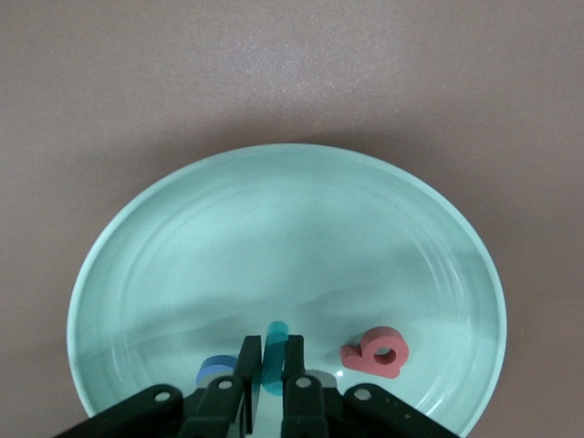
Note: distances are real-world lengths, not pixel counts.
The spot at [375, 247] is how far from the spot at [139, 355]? Approximately 12.8 cm
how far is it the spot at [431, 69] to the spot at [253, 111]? Approximately 7.9 cm
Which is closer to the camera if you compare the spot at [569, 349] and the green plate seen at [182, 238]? The green plate seen at [182, 238]
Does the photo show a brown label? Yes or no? No
